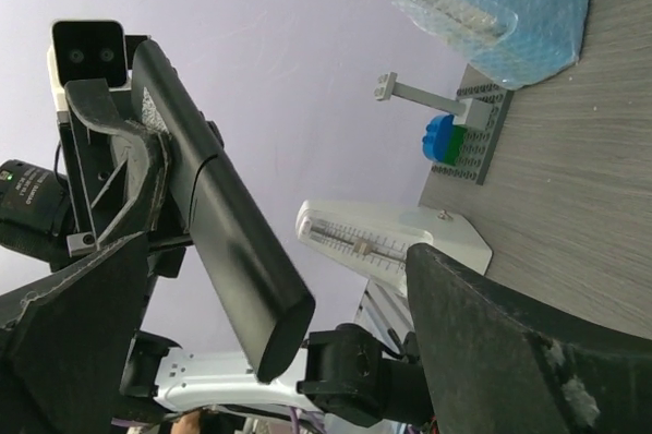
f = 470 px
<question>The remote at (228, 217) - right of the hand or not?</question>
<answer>No.</answer>
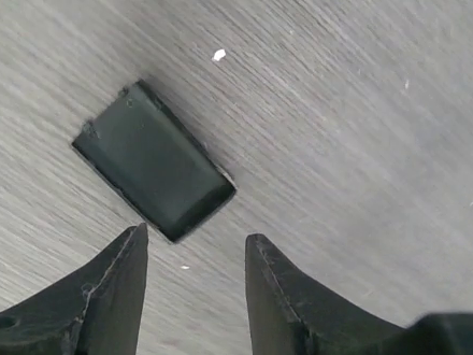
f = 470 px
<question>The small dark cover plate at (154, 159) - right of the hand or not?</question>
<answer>No.</answer>
